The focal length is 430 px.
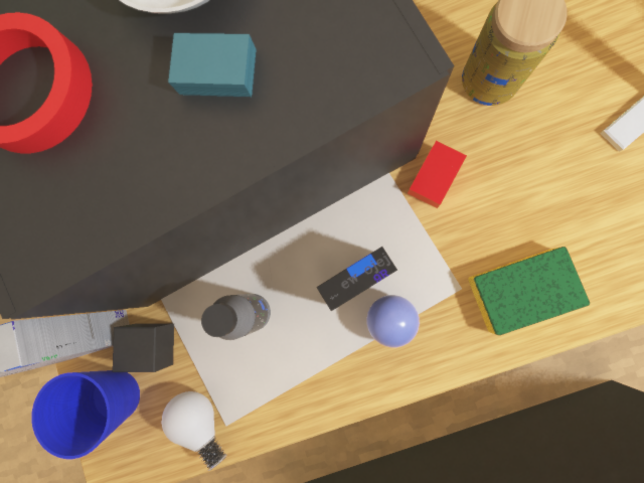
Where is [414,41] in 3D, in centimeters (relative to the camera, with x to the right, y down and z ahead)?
(6.8, -14.7, 31.5)

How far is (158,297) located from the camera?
0.508 m

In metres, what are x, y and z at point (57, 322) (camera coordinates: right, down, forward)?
(-0.253, 0.078, 0.410)

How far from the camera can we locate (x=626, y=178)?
489 mm

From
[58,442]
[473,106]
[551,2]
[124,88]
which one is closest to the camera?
[124,88]

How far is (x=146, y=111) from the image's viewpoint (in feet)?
1.084

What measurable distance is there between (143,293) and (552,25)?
1.552 ft

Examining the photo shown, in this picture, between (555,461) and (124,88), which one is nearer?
(124,88)

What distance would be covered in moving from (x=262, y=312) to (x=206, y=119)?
0.735ft

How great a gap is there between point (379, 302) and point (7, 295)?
0.330 metres

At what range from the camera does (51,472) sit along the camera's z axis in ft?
3.880

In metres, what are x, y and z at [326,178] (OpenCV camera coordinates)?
(0.004, -0.059, 0.401)

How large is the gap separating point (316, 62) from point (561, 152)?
337mm

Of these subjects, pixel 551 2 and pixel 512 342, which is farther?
pixel 512 342

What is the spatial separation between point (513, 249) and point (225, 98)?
0.359 meters

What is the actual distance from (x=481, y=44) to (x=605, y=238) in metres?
0.258

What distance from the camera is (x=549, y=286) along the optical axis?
1.489 ft

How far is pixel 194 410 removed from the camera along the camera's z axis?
46.1 centimetres

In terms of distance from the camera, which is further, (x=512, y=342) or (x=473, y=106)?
(x=473, y=106)

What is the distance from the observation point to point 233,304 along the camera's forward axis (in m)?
0.412

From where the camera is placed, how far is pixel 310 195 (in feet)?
1.406

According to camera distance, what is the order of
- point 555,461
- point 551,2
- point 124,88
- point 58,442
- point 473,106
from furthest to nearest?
point 555,461, point 473,106, point 58,442, point 551,2, point 124,88

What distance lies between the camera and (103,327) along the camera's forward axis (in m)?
0.475
